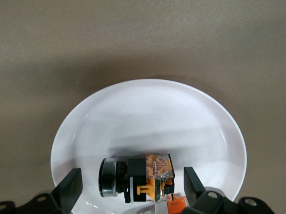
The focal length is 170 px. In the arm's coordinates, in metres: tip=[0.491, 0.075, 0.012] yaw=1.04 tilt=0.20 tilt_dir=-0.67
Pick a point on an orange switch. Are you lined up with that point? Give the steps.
Orange switch: at (141, 179)
Where the gripper would land: (132, 170)
Gap right in the image ≈ 0.009 m
Gap up in the image ≈ 0.004 m
Image right, in the arm's axes = (cos(yaw), sin(yaw)) = (cos(1.04), sin(1.04)) = (0.506, 0.862)
Image up, in the arm's axes = (-sin(yaw), cos(yaw)) = (-0.862, 0.506)
Move = gap right × image right + gap up × image up = 0.009 × (0.506, 0.862) + 0.004 × (-0.862, 0.506) = (0.001, 0.010) m
New position = tip + move = (0.491, 0.075) + (0.001, 0.010) = (0.492, 0.085) m
Length of the move = √(0.001² + 0.010²) = 0.010 m
Lined up (within 0.02 m)? 0.010 < 0.02, so yes
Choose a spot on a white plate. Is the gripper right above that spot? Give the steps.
White plate: at (152, 111)
Where the gripper would land: (132, 170)
Gap right in the image ≈ 0.018 m
Gap up in the image ≈ 0.055 m
Image right, in the arm's axes = (cos(yaw), sin(yaw)) = (cos(1.04), sin(1.04)) = (0.506, 0.862)
Image up, in the arm's axes = (-sin(yaw), cos(yaw)) = (-0.862, 0.506)
Move = gap right × image right + gap up × image up = 0.018 × (0.506, 0.862) + 0.055 × (-0.862, 0.506) = (-0.038, 0.043) m
New position = tip + move = (0.491, 0.075) + (-0.038, 0.043) = (0.453, 0.118) m
Length of the move = √((-0.038)² + 0.043²) = 0.057 m
Lined up (within 0.02 m)? 0.057 ≥ 0.02, so no
